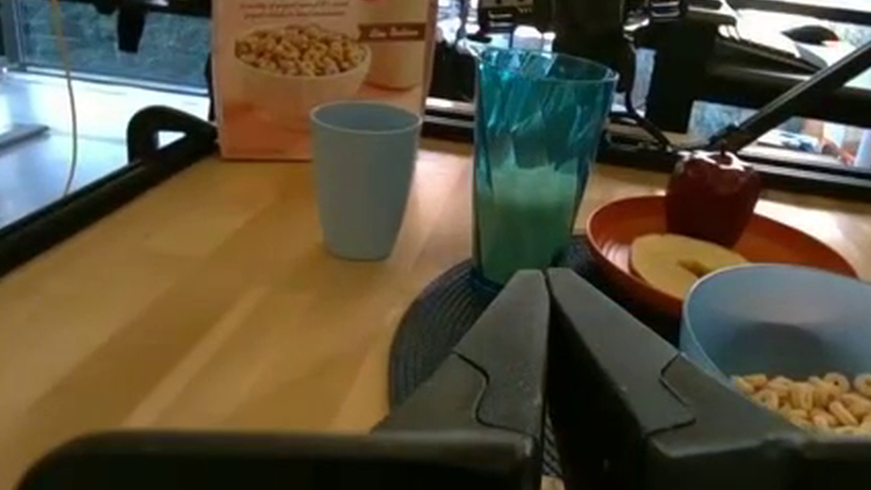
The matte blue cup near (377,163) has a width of 6.7 cm.
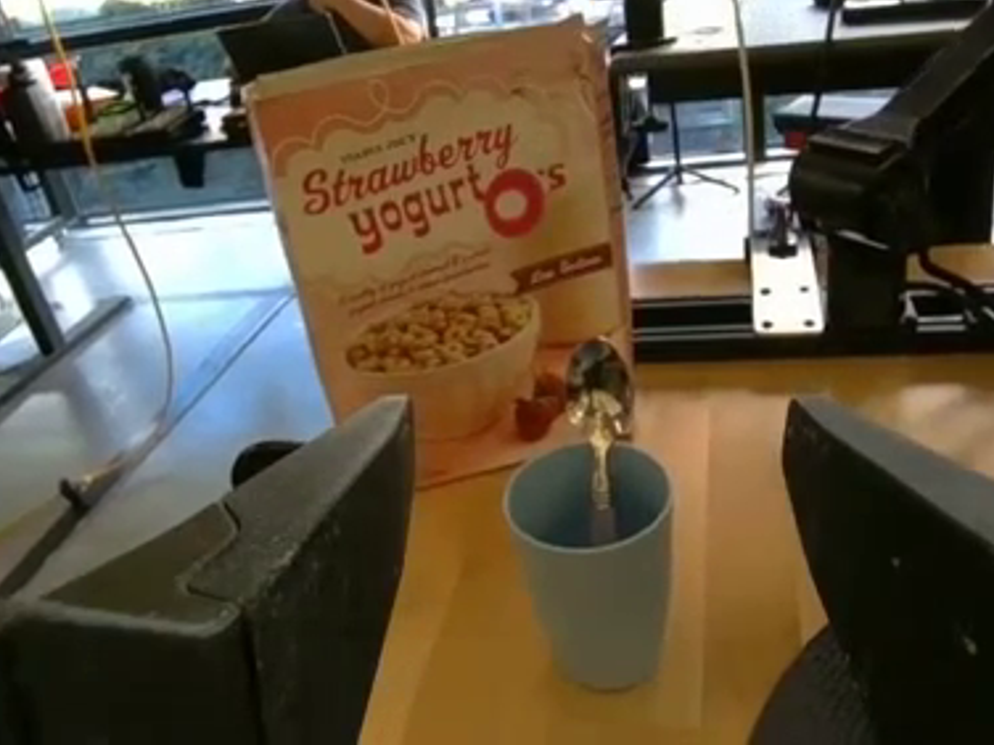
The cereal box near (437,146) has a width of 20.1 cm.
